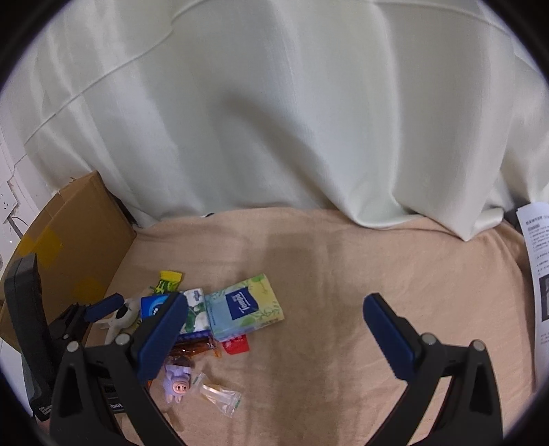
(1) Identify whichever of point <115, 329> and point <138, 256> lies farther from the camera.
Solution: Point <138, 256>.
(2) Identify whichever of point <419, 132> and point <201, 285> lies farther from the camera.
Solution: Point <201, 285>.
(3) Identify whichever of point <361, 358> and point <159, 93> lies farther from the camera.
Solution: Point <159, 93>.
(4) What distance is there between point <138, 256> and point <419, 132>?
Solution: 44.5 centimetres.
